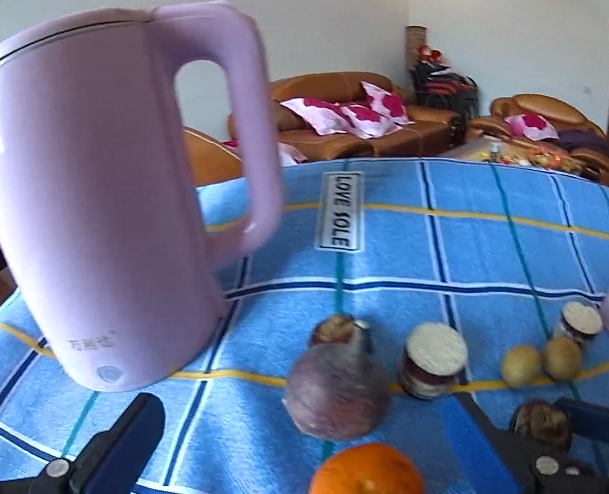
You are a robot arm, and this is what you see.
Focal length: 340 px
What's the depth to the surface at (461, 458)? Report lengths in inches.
3.2 inches
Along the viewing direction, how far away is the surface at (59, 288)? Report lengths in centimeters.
14.1 centimeters
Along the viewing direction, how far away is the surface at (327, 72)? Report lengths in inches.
102.7 inches
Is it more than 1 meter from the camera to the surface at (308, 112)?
Yes
